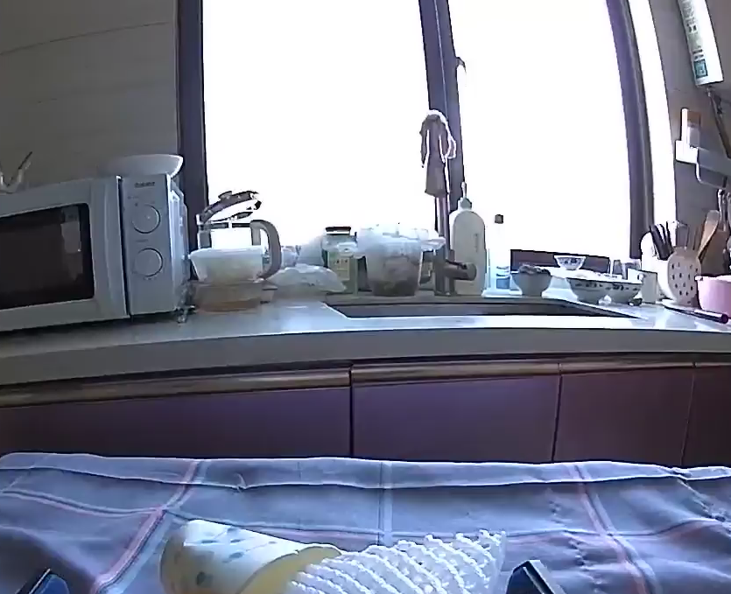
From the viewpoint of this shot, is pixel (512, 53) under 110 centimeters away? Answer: no
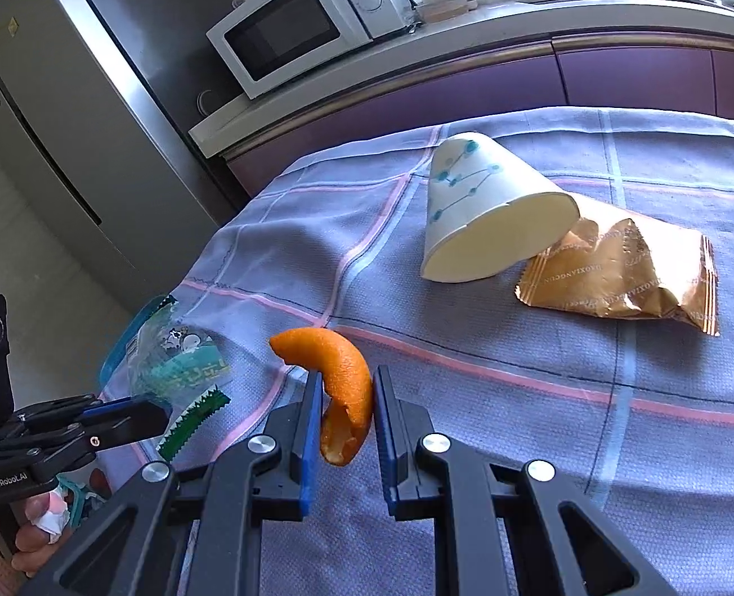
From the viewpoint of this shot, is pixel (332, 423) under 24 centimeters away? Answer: yes
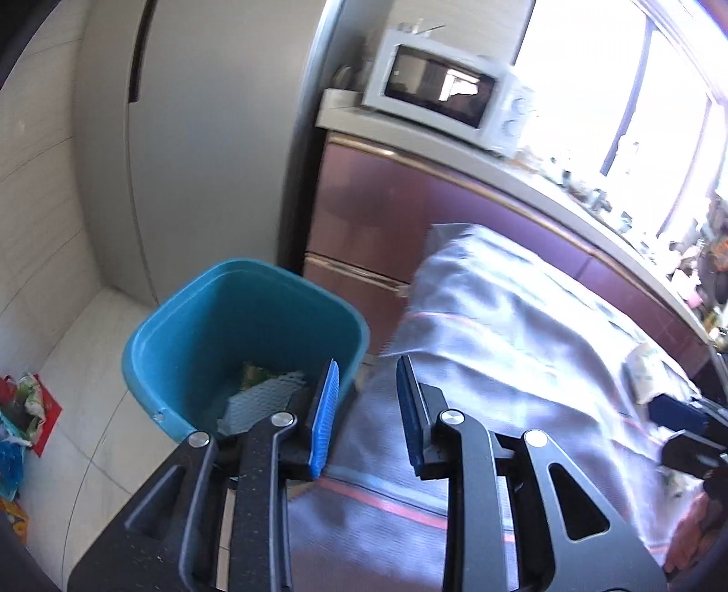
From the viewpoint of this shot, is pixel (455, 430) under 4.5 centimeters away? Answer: no
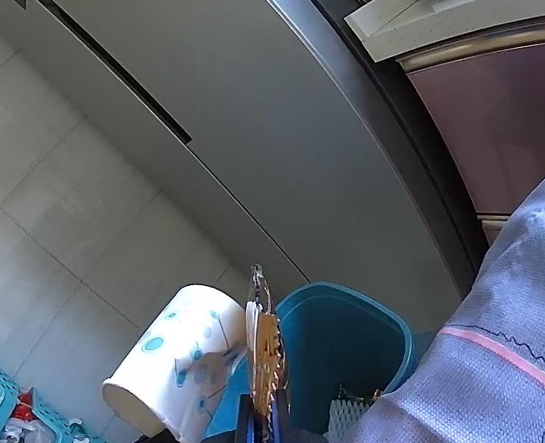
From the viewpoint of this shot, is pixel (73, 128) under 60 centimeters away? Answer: no
